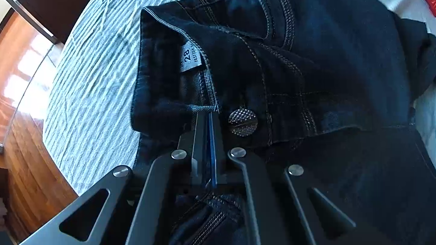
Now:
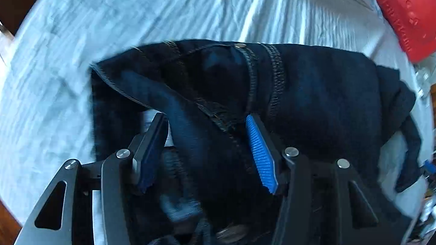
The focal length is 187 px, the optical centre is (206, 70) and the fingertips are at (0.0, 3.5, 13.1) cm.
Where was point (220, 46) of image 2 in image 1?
out of view
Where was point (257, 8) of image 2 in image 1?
out of view
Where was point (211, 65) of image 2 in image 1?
[232, 8]
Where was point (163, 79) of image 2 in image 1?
[196, 20]
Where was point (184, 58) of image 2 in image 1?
[211, 5]
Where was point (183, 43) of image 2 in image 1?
out of view
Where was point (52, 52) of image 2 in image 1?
[109, 19]
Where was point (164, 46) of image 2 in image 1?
out of view
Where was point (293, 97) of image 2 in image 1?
[305, 29]
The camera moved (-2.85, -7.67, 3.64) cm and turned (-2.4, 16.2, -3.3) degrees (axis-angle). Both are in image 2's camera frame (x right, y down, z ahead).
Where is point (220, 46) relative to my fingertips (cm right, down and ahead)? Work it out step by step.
Match in image 1: out of view, so can't triangulate
Depth: about 16.5 cm
Right of the camera = (x - centre x) * depth / focal length = (220 - 206) * 16.5 / 187 = 1.2 cm
Down from the camera = (y - centre y) * depth / focal length = (46 - 70) * 16.5 / 187 = -2.1 cm
From the fingertips = (right, down, depth) - fingertips = (1.2, -2.1, 16.5) - (0.0, 3.5, 13.1) = (1.2, -5.6, 3.4) cm
Is that point where the fingertips would close? no
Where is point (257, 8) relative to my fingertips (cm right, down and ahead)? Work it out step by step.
Match in image 1: out of view, so can't triangulate
Depth: about 22.9 cm
Right of the camera: about 6.8 cm
Down from the camera: about -8.1 cm
From the fingertips = (right, down, depth) - fingertips = (6.8, -8.1, 22.9) - (0.0, 3.5, 13.1) = (6.8, -11.6, 9.8) cm
Is that point where the fingertips would close? no
